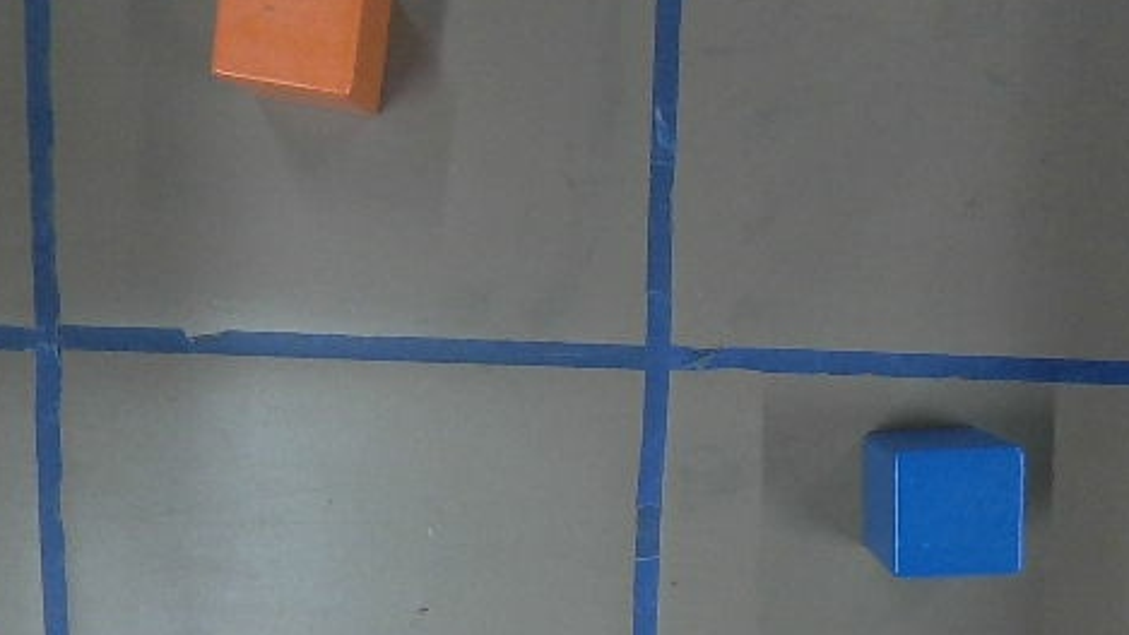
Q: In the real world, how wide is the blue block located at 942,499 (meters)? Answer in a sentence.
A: The blue block located at 942,499 measures 0.07 meters across.
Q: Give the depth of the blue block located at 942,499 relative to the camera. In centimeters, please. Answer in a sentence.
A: Along the camera's viewing axis, the blue block located at 942,499 is 41 centimeters out.
